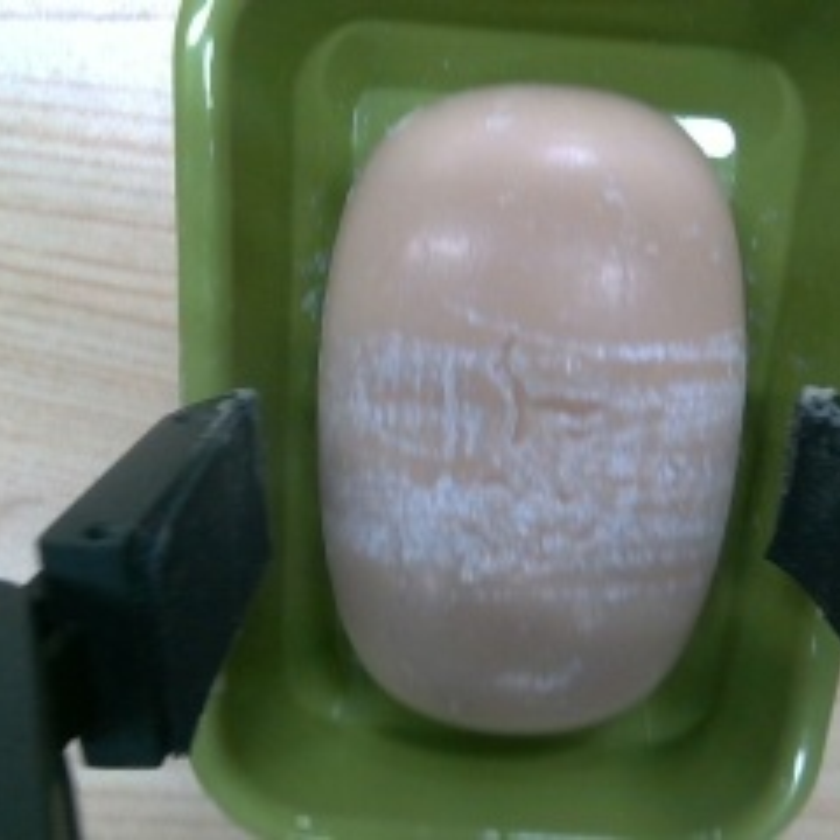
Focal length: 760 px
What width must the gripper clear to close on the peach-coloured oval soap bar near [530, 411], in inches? It measures about 1.8 inches.
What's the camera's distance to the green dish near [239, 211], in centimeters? Depth: 9.6 centimeters.
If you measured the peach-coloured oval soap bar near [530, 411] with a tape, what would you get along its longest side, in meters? It comes to about 0.074 meters.
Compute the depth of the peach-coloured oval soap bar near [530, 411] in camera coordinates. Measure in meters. It's about 0.080 meters away.
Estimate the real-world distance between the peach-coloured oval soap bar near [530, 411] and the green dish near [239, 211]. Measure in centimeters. Just about 4.7 centimeters.
